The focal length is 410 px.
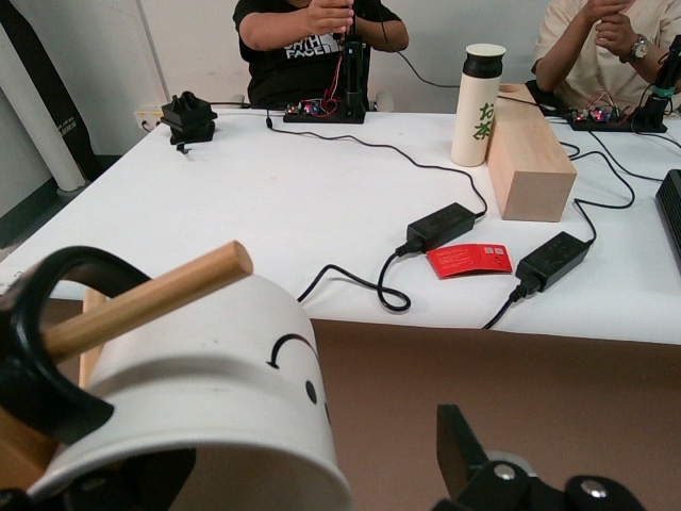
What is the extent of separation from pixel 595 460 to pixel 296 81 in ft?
4.103

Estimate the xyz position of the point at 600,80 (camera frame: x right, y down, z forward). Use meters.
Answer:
(0.838, -0.587, 1.333)

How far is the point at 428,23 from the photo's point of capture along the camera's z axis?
64.58 inches

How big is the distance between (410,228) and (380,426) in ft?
1.012

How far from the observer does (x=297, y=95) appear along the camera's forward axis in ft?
4.286

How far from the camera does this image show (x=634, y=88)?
1.323 metres

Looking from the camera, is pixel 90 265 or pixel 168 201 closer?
pixel 90 265

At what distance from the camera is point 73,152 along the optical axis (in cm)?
201.3

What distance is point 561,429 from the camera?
1.337 feet

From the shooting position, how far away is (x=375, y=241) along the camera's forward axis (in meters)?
0.648

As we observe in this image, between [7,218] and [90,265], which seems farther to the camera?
[7,218]

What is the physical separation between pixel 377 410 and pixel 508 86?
78.7 centimetres

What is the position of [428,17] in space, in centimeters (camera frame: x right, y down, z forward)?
(33.5, -96.4, 162.6)

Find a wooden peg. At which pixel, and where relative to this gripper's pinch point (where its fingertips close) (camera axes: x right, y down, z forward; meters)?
(149, 298), offset (-0.040, -0.052, -0.059)

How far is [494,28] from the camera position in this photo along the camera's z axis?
63.86 inches

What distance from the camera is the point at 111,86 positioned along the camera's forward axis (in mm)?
1957

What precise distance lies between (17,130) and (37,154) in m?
0.132

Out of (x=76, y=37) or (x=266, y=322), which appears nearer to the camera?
(x=266, y=322)
